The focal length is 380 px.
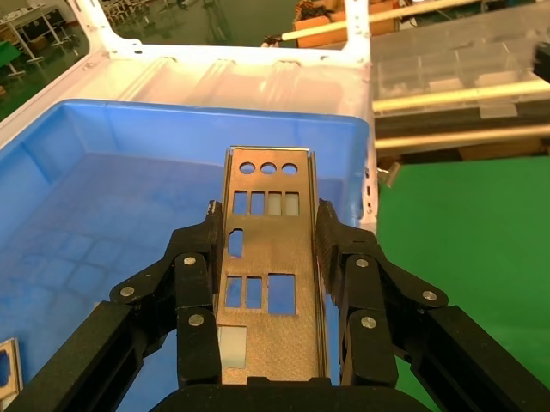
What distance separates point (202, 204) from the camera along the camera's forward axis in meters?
0.378

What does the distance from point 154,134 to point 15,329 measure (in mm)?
233

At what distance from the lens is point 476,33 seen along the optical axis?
3.655ft

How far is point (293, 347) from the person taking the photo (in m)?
0.136

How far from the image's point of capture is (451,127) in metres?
0.960

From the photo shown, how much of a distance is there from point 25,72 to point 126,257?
5.109 meters

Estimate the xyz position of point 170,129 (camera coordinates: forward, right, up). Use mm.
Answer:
(405, -115, 84)

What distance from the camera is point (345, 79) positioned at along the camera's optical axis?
0.534 metres

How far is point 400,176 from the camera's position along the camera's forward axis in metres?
0.798

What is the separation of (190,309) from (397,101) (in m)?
0.962

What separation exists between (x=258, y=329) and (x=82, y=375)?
0.074 meters

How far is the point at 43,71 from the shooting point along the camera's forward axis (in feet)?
13.343

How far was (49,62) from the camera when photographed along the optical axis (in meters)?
4.299

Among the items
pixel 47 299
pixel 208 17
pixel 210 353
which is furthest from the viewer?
pixel 208 17

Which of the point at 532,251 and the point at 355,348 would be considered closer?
the point at 355,348

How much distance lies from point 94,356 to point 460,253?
64.4 cm

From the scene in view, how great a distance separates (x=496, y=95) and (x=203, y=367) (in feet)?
3.203

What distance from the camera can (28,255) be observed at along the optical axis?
0.349 meters

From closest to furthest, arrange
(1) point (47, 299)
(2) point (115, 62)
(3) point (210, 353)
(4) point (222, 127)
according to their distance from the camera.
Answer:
(3) point (210, 353), (1) point (47, 299), (4) point (222, 127), (2) point (115, 62)

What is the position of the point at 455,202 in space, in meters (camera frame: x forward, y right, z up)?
(0.709, 0.331, 0.007)

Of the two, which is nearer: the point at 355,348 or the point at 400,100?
the point at 355,348

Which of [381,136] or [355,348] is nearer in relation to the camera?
[355,348]

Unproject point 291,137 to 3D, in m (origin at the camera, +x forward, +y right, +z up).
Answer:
(0.381, 0.016, 0.069)
